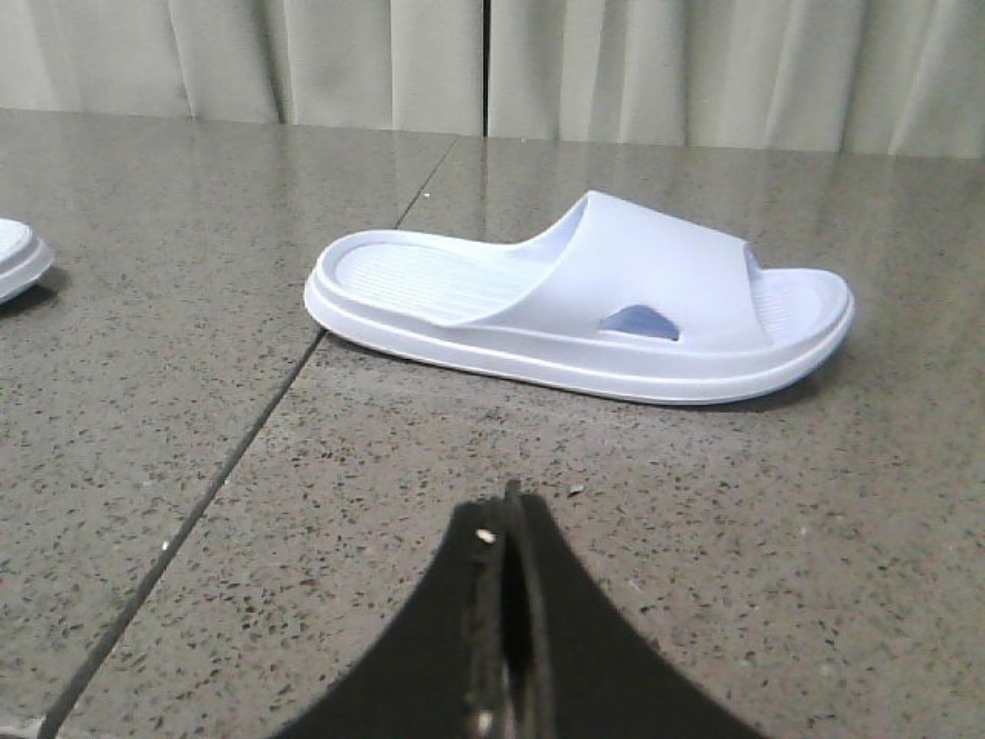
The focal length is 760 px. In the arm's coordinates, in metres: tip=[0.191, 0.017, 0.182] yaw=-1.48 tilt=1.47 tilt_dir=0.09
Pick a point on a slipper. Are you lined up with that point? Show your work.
Slipper: pixel (631, 300)
Going straight down, the gripper lands: below the image
Offset right in the image ≈ 0.052 m
Offset up in the image ≈ 0.188 m
Image right, in the arm's axes = (cos(yaw), sin(yaw)) = (cos(-1.48), sin(-1.48)) = (0.091, -0.996)
Image up, in the arm's axes = (-sin(yaw), cos(yaw)) = (0.996, 0.091)
Move = offset right · image right + offset up · image up = 0.052 · (0.091, -0.996) + 0.188 · (0.996, 0.091) = (0.192, -0.035) m
New position = tip + move = (0.191, 0.017) + (0.192, -0.035) = (0.383, -0.018) m
Length of the move = √(0.192² + (-0.035)²) = 0.195 m
Lined up (within 0.02 m)? 0.195 ≥ 0.02, so no
